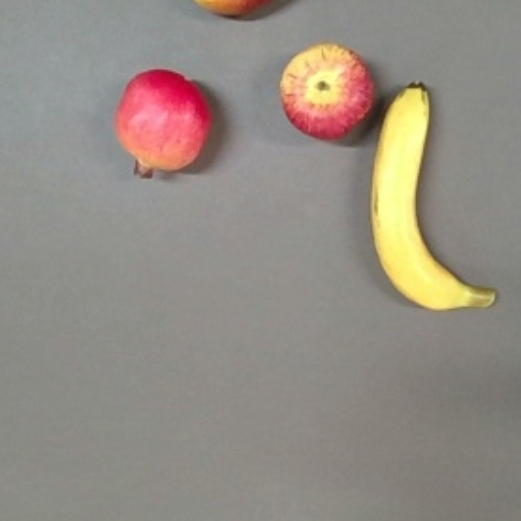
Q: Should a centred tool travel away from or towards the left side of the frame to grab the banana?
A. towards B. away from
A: B.
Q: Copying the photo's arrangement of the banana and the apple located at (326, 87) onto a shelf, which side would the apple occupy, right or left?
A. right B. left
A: B.
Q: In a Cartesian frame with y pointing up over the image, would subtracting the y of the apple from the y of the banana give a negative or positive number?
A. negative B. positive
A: A.
